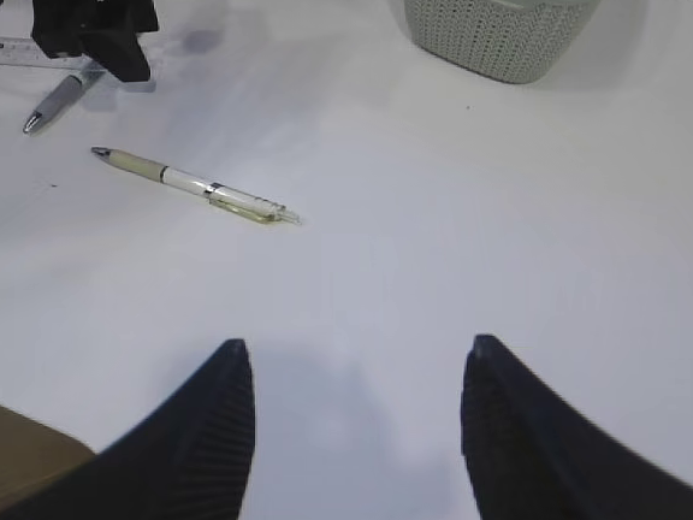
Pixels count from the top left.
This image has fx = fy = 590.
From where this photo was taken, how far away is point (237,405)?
4.1 inches
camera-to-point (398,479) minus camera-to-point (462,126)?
-5.2 inches
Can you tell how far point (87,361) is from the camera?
13.3 inches
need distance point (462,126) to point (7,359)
13.2 inches
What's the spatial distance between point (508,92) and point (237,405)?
16.8 inches
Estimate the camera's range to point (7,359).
13.2 inches
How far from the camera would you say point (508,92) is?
18.5 inches
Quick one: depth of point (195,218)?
15.3 inches
